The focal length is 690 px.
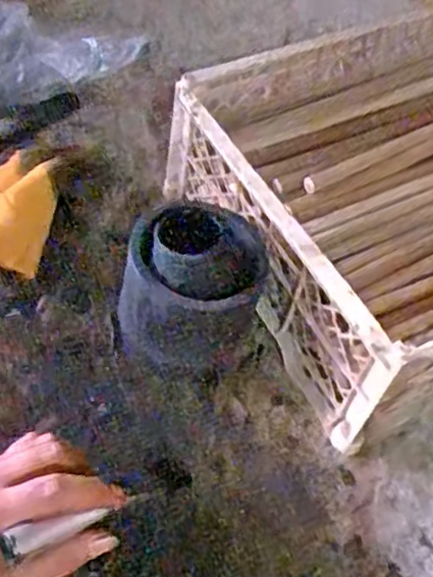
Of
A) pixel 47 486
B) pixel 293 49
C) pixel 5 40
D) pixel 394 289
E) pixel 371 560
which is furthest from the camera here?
pixel 5 40

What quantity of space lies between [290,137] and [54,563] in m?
0.39

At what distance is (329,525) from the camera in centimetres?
51.0

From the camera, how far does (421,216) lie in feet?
1.98

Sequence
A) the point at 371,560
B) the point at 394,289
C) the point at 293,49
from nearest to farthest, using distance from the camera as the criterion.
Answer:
1. the point at 371,560
2. the point at 394,289
3. the point at 293,49

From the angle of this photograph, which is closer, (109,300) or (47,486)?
(47,486)

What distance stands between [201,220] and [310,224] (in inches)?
4.21

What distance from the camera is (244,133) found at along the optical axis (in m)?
0.60

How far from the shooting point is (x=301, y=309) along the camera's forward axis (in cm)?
54.5

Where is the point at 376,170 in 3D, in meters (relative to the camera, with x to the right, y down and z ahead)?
(0.141, -0.105, 0.620)

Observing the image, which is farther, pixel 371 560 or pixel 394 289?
pixel 394 289

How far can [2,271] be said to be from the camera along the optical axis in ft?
1.90

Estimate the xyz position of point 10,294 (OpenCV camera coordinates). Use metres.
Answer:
(-0.175, 0.005, 0.579)

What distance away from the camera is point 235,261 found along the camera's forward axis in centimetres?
53.8

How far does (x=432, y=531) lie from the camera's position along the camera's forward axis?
1.699 feet

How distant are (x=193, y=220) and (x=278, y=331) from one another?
0.403 feet

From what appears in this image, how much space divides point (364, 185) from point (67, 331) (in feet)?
0.94

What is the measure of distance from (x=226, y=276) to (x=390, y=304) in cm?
12.8

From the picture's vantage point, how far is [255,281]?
1.804 feet

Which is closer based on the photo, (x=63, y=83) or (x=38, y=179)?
(x=38, y=179)

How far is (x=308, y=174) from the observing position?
60.4cm

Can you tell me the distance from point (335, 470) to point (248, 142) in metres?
0.28

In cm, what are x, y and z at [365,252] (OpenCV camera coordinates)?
(12.0, -3.0, 57.3)
